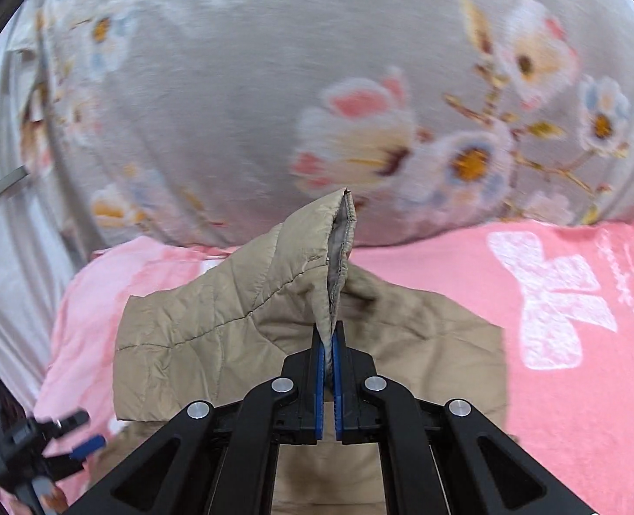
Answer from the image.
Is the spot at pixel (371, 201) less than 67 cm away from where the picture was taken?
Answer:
Yep
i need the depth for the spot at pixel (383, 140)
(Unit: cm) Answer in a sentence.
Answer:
The spot at pixel (383, 140) lies at roughly 31.6 cm from the camera.
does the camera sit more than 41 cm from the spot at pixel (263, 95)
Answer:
Nope
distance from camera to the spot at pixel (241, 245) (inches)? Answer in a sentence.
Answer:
Looking through the camera, the spot at pixel (241, 245) is about 21.9 in away.
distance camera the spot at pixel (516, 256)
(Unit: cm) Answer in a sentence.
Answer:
In camera coordinates, the spot at pixel (516, 256) has a depth of 36.9 cm.
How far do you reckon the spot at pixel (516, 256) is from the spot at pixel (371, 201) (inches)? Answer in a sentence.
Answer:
The vector from the spot at pixel (516, 256) to the spot at pixel (371, 201) has a length of 10.6 in.
